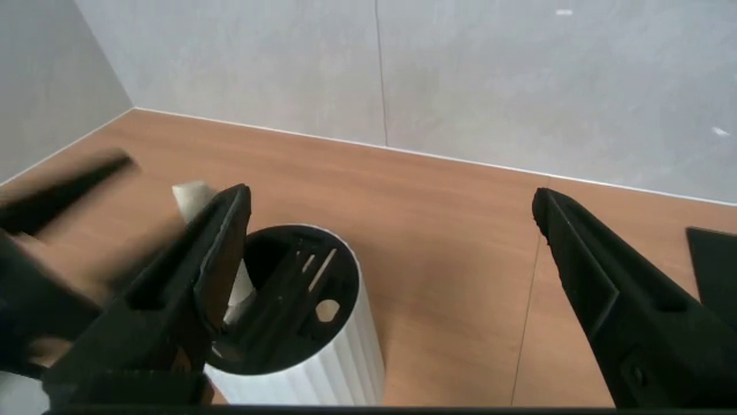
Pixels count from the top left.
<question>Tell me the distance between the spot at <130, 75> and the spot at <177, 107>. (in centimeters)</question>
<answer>14.5</answer>
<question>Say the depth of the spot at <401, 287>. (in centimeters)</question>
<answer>53.9</answer>
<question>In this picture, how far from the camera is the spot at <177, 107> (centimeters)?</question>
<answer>97.8</answer>
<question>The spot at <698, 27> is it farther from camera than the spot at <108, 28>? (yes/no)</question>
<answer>no</answer>
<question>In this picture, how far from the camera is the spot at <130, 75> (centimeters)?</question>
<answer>96.8</answer>
